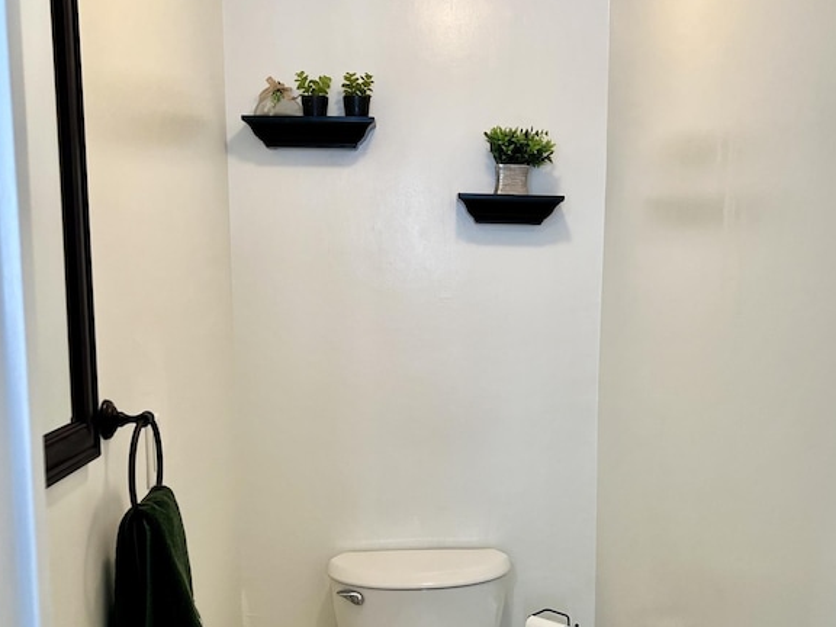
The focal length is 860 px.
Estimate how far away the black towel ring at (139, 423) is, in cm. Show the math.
Edge pixels: (98, 408), (139, 499)
Actual size: about 15.9 cm
Apparent size = sqrt((139 - 98)^2 + (499 - 408)^2) = 100 px
Distance = focal length * actual size / apparent size = 860 * 15.9 / 100 = 136.7 cm
